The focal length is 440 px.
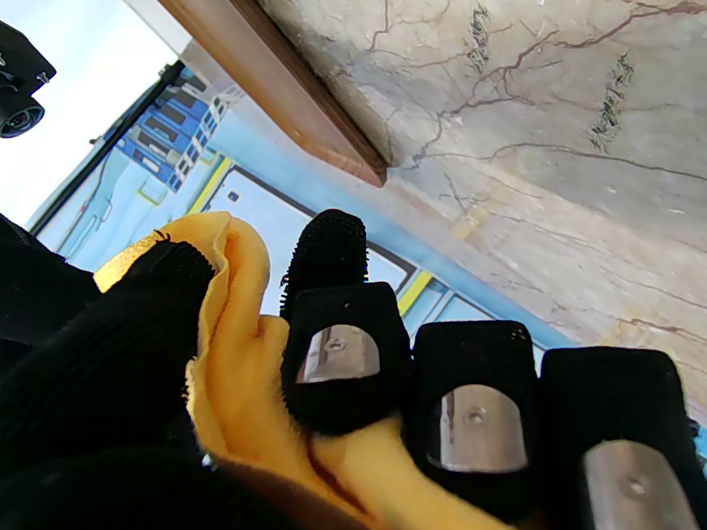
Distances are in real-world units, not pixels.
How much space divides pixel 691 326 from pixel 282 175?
2.299 ft

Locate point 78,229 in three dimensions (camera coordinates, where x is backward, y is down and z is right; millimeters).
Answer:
(-1004, -74, -588)

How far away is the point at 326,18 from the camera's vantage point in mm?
245

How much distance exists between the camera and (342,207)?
695 mm

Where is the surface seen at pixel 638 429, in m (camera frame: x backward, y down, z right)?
(-0.049, 0.020, 0.034)

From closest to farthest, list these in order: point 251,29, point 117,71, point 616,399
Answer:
1. point 616,399
2. point 251,29
3. point 117,71

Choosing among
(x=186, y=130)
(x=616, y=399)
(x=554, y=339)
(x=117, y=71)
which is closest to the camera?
(x=616, y=399)

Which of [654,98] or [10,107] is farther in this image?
[10,107]

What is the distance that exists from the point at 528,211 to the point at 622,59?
13.7 cm

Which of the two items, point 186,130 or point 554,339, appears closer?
point 554,339

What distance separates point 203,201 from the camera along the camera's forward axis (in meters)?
0.90

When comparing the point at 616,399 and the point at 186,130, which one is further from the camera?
the point at 186,130

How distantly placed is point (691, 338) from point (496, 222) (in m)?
0.14

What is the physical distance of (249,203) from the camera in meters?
0.84

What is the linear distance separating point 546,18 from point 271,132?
78.4 cm

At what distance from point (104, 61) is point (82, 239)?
38.2cm

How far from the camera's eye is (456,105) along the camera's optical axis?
0.702ft

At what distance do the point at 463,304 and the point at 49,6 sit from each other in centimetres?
101.5

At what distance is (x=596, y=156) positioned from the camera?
0.535 feet

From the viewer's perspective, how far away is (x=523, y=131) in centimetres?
18.9

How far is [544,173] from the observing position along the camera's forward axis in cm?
20.2

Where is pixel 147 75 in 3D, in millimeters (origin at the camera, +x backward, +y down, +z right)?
(-1033, -417, -452)

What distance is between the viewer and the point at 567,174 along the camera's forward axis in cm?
18.9
